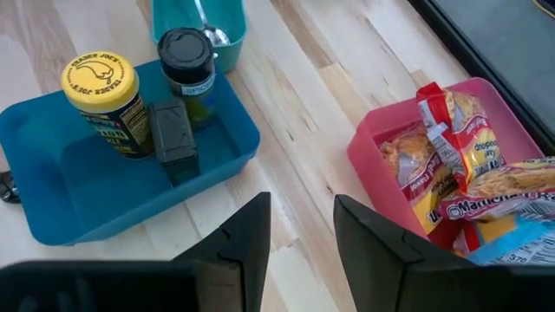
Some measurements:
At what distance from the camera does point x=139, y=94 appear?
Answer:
8.8 in
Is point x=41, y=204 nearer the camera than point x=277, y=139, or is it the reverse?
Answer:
point x=41, y=204
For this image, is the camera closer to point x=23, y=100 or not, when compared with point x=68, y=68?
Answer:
nope
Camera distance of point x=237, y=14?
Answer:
13.3 in
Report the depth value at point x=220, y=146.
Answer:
12.5 in
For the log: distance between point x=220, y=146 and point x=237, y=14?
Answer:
6.4 in
